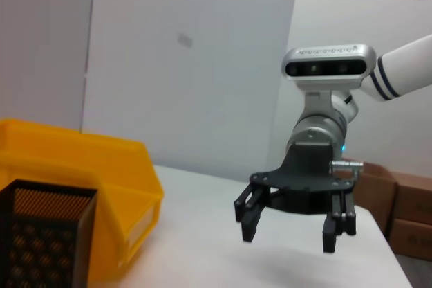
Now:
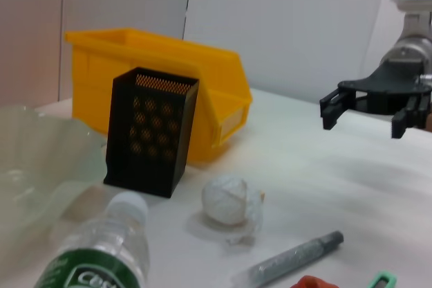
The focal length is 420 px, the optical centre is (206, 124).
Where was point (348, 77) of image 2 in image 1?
[259, 149]
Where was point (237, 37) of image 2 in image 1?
[143, 113]
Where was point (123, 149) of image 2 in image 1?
out of view
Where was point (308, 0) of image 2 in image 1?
[213, 74]
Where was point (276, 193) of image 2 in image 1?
out of view
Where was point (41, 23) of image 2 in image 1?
out of view
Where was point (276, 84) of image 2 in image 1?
[188, 160]
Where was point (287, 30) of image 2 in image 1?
[194, 104]
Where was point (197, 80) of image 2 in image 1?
[95, 191]
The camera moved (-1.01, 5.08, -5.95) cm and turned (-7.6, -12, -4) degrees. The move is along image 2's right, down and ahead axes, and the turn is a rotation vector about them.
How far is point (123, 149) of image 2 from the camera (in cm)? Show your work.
Same point in image 1: out of view, so can't triangulate
Depth by eye ≈ 41.3 cm
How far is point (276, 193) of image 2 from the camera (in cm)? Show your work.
Same point in image 1: out of view, so can't triangulate
Depth by eye ≈ 47.2 cm
